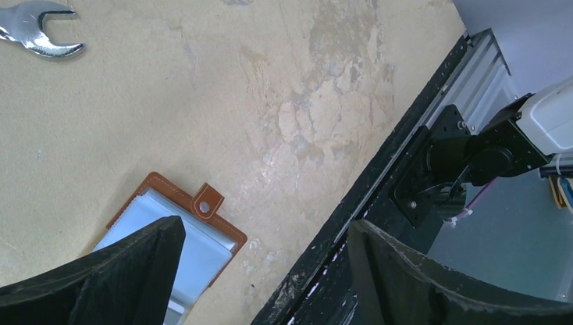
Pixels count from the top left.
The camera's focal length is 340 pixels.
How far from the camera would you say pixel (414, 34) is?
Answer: 505 mm
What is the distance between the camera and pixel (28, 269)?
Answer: 238 mm
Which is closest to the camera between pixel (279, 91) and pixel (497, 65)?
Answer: pixel (279, 91)
